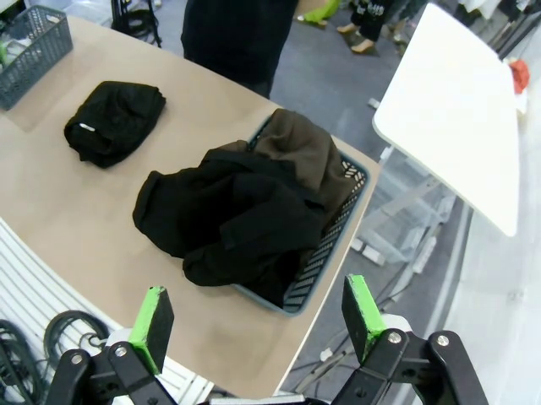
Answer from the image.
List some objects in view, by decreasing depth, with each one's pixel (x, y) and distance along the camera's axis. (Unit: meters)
clear plastic bin: [398, 238]; 1.690 m
white folding table: [449, 105]; 0.894 m
black garment: [242, 41]; 0.728 m
gray plastic basket: [63, 43]; 0.640 m
folded black garment: [116, 117]; 0.578 m
brown garment: [288, 135]; 0.499 m
brown garment: [238, 145]; 0.486 m
gray plastic basket: [297, 296]; 0.483 m
black garment: [234, 217]; 0.401 m

